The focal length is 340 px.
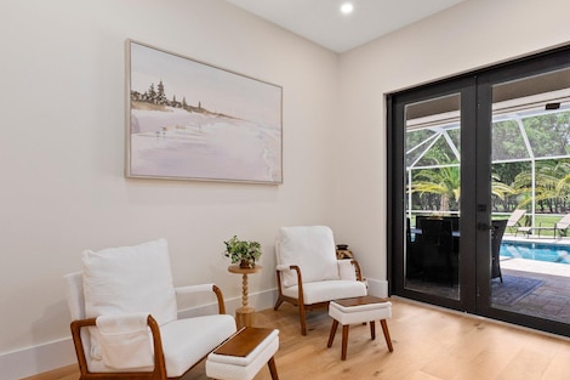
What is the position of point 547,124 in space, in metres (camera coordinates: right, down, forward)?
(2.35, -0.58, 3.08)

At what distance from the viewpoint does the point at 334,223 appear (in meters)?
4.56

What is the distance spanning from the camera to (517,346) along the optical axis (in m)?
2.77

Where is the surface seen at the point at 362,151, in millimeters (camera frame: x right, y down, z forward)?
(972, -485, 4332)

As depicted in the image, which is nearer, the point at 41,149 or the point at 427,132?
the point at 41,149

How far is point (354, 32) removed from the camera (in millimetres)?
4094

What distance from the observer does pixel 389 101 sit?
14.0 ft

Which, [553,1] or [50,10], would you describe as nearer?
[50,10]

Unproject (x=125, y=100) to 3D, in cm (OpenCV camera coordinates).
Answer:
(-129, -72, 277)

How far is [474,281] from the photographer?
3495 millimetres

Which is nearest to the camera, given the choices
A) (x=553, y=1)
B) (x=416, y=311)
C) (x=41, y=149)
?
(x=41, y=149)

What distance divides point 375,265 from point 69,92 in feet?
11.7

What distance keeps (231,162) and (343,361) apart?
6.63 ft

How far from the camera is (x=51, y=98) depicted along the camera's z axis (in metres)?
2.45

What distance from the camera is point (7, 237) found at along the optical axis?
2.26 metres

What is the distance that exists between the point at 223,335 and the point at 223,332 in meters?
0.02

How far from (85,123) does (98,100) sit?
215 mm

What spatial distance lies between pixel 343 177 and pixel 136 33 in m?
2.84

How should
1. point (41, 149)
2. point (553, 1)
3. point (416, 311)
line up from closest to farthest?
point (41, 149), point (553, 1), point (416, 311)

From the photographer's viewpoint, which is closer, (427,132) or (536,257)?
(536,257)

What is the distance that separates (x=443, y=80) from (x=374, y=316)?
2657 millimetres

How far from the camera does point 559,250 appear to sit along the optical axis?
3.04 meters

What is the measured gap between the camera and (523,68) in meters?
3.22
